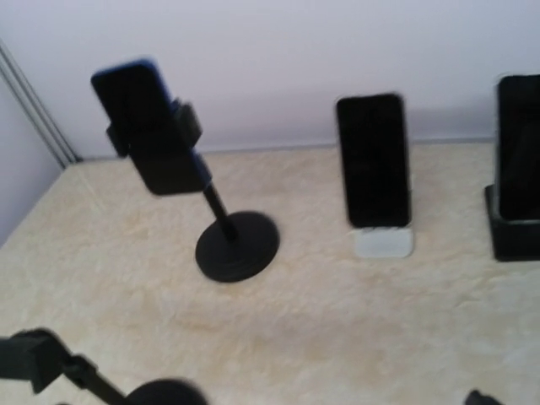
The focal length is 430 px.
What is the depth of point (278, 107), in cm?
68.0
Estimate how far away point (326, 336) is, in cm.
42.8
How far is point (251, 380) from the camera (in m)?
0.415
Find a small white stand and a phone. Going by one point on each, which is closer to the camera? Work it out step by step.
Small white stand: pixel (374, 242), depth ≈ 49.1 cm
Phone: pixel (372, 120), depth ≈ 42.2 cm
Depths: 42.2 < 49.1
Closer to the camera: phone
